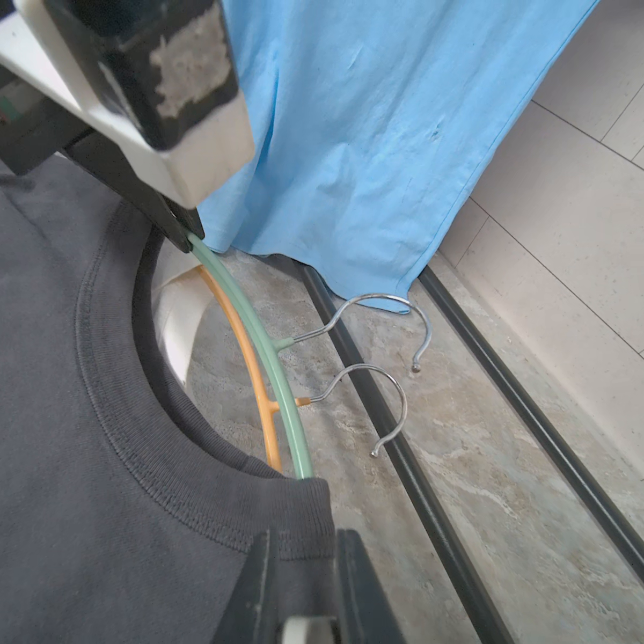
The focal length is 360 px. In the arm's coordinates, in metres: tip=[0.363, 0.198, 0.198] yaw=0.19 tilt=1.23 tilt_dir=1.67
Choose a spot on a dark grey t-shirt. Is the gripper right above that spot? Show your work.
Dark grey t-shirt: at (0, 445)
Going straight down, the gripper lands at: (233, 638)
Gap right in the picture ≈ -0.106 m
Gap up in the picture ≈ 0.037 m
Picture right, in the arm's axes = (cos(yaw), sin(yaw)) = (cos(0.19), sin(0.19)) = (0.982, 0.189)
Picture up, in the arm's axes = (-sin(yaw), cos(yaw)) = (-0.189, 0.982)
Move = gap right · picture right + gap up · picture up = -0.106 · (0.982, 0.189) + 0.037 · (-0.189, 0.982) = (-0.111, 0.016) m
Goal = tip + move = (0.363, 0.198) + (-0.111, 0.016) = (0.252, 0.214) m
Length of the move = √((-0.111)² + 0.016²) = 0.112 m
Lined up (within 0.02 m)? 0.112 ≥ 0.02, so no
